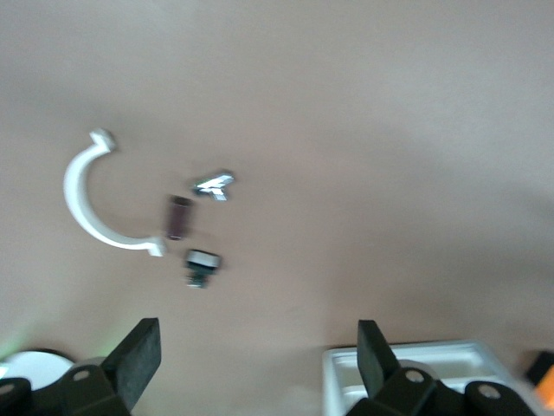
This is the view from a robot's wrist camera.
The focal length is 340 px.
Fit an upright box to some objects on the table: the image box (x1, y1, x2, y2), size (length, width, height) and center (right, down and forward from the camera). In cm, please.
1. white curved plastic handle: [64, 129, 165, 257], [19.7, 10.1, 2.1], [-25.1, -0.8, 49.8] cm
2. shiny metal connector: [192, 171, 235, 202], [5.3, 4.3, 1.6], [-9.3, -3.6, 49.1] cm
3. black electrical connector: [184, 250, 221, 289], [6.4, 5.2, 3.3], [-11.8, 9.8, 53.6] cm

